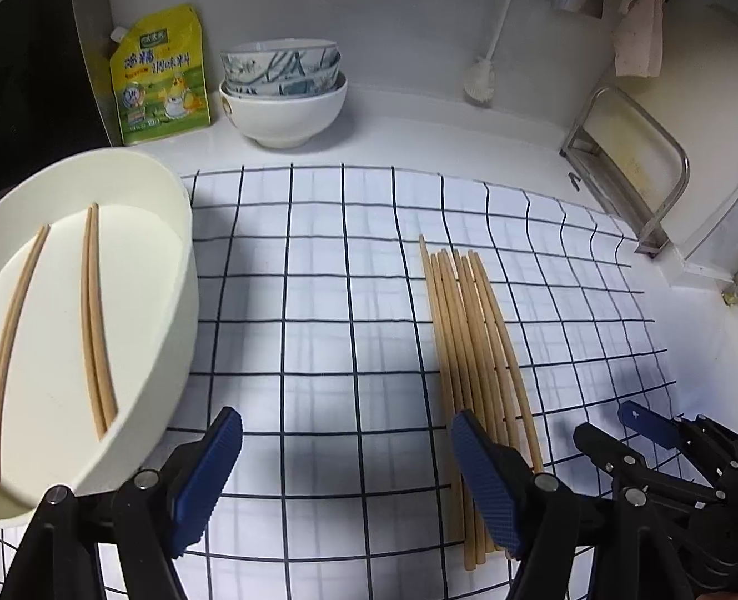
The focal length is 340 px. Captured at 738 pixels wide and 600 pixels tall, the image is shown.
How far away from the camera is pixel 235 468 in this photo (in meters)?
0.172

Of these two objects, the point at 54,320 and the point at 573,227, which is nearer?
the point at 54,320

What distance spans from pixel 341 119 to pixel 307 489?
0.416 m

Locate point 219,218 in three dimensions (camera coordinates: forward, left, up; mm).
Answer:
(272, 130, 73)

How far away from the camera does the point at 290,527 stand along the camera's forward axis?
0.518 ft

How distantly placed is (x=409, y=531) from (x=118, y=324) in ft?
0.756

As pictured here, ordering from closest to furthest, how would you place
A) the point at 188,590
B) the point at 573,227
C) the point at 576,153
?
the point at 188,590, the point at 573,227, the point at 576,153

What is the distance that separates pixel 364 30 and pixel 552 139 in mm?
341

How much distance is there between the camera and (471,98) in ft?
1.335

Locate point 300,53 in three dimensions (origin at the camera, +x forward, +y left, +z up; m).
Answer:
(0.235, 0.055, 0.216)

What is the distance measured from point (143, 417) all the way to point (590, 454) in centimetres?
23.8

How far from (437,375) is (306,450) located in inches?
4.00

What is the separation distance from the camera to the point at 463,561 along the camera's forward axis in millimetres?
159

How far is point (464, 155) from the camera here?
1.305 feet

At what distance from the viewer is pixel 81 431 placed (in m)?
0.140

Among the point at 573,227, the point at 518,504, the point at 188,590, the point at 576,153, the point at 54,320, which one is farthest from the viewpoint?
the point at 576,153

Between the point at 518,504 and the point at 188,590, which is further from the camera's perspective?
the point at 188,590

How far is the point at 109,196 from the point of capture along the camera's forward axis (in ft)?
0.752

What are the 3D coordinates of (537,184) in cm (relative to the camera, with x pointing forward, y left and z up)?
(39.9, -22.7, 15.8)

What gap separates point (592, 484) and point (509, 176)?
36.0 centimetres

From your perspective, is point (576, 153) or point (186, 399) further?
point (576, 153)

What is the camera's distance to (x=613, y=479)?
12.7 centimetres

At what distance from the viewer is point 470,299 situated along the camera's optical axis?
263 mm
